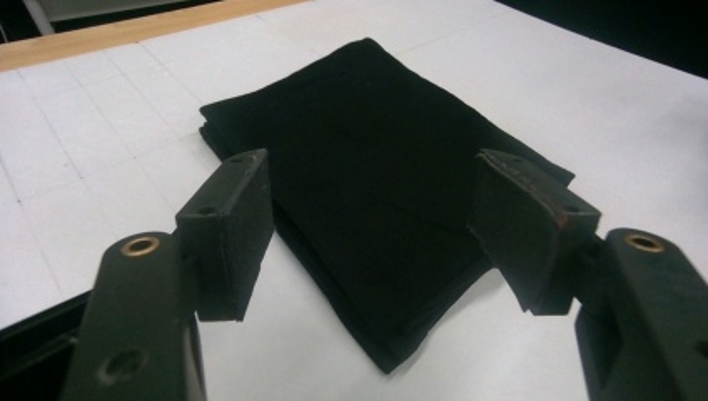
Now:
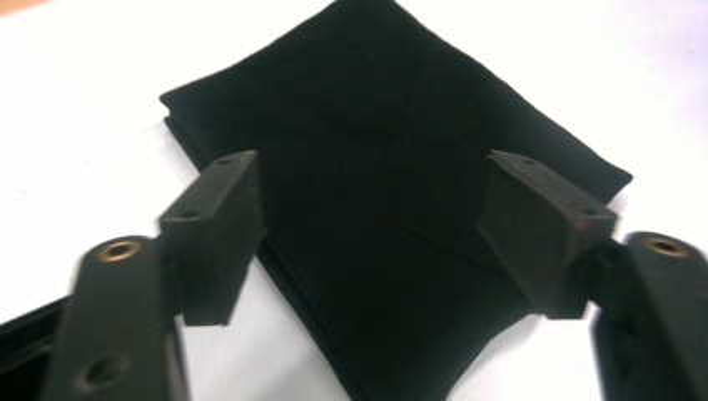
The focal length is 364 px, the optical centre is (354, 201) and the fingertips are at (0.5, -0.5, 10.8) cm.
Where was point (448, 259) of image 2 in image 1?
[429, 226]
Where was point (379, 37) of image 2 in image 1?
[373, 73]
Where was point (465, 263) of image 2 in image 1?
[442, 228]
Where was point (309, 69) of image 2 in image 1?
[319, 93]
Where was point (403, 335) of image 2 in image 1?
[395, 275]
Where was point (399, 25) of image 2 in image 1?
[389, 66]
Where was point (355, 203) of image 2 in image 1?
[354, 186]
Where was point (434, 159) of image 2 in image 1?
[417, 157]
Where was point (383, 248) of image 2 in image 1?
[377, 217]
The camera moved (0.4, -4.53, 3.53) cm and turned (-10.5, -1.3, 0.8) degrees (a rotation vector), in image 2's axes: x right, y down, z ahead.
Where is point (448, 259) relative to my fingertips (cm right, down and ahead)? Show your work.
Match in image 1: (429, 226)
Lens distortion: small
Corrected for the turn = (429, 226) rotated by (10.5, 1.3, -0.8) degrees = (438, 158)
Shift in y = 158 - 259 = -101 px
Pixels from centre = 158 - 201 = -43 px
Depth = (focal length * move down - pixels from centre * move ahead) / shift = (364 * (-4.53) - (-43) * 3.53) / (-101) = (-1648.92 - (-151.79)) / (-101) = -1497.13 / (-101) = 14.8 cm
Right of the camera = (x - centre x) * depth / focal length = (448 - 354) * 14.8 / 364 = 3.8 cm
Down from the camera = (y - centre y) * depth / focal length = (259 - 201) * 14.8 / 364 = 2.4 cm
From the fingertips = (right, down, depth) - fingertips = (3.8, 2.4, 14.8) - (0.5, -0.5, 10.8) = (3.3, 2.9, 4.0) cm
Between the fingers? no
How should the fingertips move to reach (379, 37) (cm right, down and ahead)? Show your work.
Match in image 1: (373, 73)
Lens distortion: small
Corrected for the turn = (373, 73) rotated by (10.5, 1.3, -0.8) degrees = (381, -9)
Shift in y = -9 - 37 = -46 px
Pixels from centre = -9 - 201 = -210 px
Depth = (focal length * move down - pixels from centre * move ahead) / shift = (364 * (-4.53) - (-210) * 3.53) / (-46) = (-1648.92 - (-741.3)) / (-46) = -907.62 / (-46) = 19.7 cm
Right of the camera = (x - centre x) * depth / focal length = (379 - 354) * 19.7 / 364 = 1.4 cm
Down from the camera = (y - centre y) * depth / focal length = (37 - 201) * 19.7 / 364 = -8.9 cm
From the fingertips = (right, down, depth) - fingertips = (1.4, -8.9, 19.7) - (0.5, -0.5, 10.8) = (0.9, -8.4, 8.9) cm
Between the fingers? no
